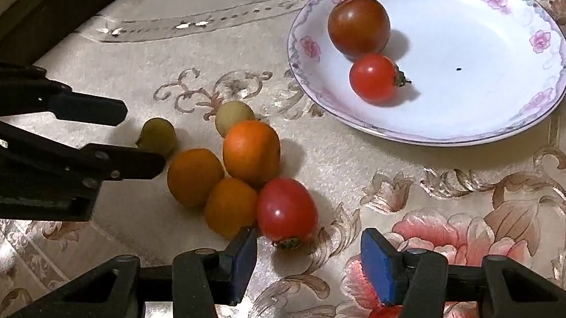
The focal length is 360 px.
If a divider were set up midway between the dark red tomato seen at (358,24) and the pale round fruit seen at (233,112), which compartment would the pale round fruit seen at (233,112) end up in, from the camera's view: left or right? Left
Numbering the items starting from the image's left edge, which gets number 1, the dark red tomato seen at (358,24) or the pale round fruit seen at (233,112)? The pale round fruit
